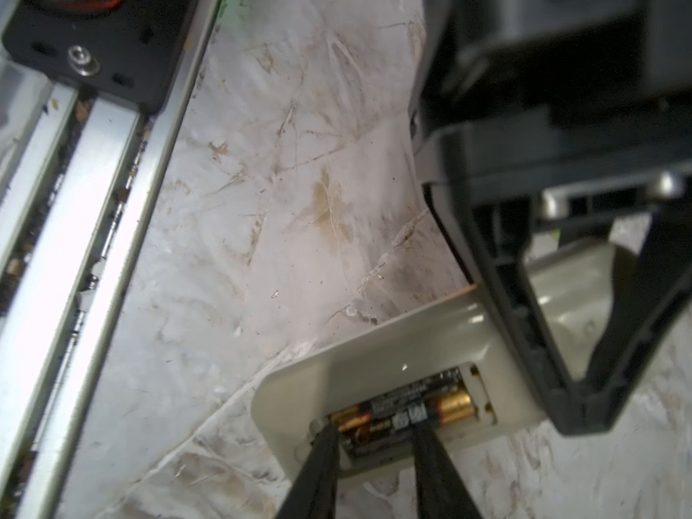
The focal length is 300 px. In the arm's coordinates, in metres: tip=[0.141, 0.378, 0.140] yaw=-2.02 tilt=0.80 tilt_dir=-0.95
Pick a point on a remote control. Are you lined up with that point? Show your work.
Remote control: at (396, 342)
Where the gripper would land if lowered straight down: (370, 437)
Offset right in the picture ~ 0.004 m
Offset up in the picture ~ 0.028 m
Picture right, in the arm's axes = (cos(yaw), sin(yaw)) = (cos(-2.02), sin(-2.02)) = (-0.434, -0.901)
Picture up, in the arm's axes = (-sin(yaw), cos(yaw)) = (0.901, -0.434)
Move = offset right * picture right + offset up * picture up = 0.004 * (-0.434, -0.901) + 0.028 * (0.901, -0.434) = (0.023, -0.016) m
Goal = tip + move = (0.141, 0.378) + (0.023, -0.016) = (0.164, 0.362) m
Length of the move = sqrt(0.023**2 + (-0.016)**2) = 0.028 m
Lined up (within 0.02 m)? 0.028 >= 0.02, so no
